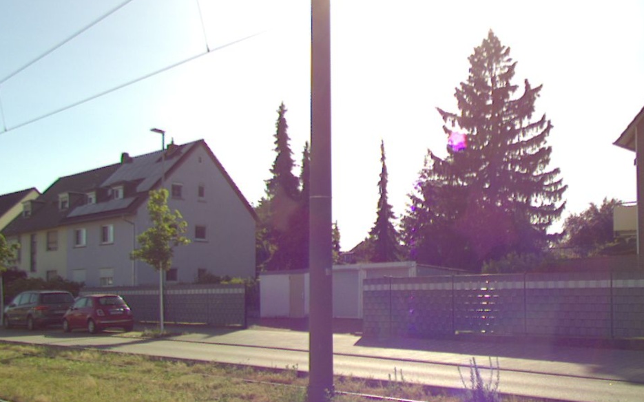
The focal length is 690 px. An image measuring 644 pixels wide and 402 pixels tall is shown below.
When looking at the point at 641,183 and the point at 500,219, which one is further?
the point at 500,219

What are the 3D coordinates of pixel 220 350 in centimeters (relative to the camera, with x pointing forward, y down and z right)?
(2063, 435, -297)

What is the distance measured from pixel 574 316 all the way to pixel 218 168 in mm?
36249

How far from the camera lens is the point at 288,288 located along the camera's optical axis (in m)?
32.2

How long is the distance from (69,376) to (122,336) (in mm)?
16107

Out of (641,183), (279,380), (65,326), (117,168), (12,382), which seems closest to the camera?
(279,380)

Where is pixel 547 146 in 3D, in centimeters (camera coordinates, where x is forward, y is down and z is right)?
(4388, -347, 1466)

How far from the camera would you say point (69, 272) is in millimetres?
52240

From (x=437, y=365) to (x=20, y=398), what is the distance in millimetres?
8587

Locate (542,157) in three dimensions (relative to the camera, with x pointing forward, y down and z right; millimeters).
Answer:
(42565, -2682, 13937)

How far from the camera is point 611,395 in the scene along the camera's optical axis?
1013 centimetres

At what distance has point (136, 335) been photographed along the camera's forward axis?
28.8m

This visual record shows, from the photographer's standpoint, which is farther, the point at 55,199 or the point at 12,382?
the point at 55,199

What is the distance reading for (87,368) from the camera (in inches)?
586

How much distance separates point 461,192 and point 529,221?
4.90 m

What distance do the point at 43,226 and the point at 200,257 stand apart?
14859 mm

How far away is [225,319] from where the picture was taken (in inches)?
1113

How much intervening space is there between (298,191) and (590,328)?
30.3 meters

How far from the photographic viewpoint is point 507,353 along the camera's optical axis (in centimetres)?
1702

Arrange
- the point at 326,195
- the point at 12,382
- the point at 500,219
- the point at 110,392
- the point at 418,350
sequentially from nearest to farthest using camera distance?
the point at 326,195 < the point at 110,392 < the point at 12,382 < the point at 418,350 < the point at 500,219

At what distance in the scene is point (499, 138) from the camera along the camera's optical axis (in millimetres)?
45405

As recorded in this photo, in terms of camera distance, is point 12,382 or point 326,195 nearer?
point 326,195

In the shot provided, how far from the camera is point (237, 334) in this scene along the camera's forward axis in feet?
89.9
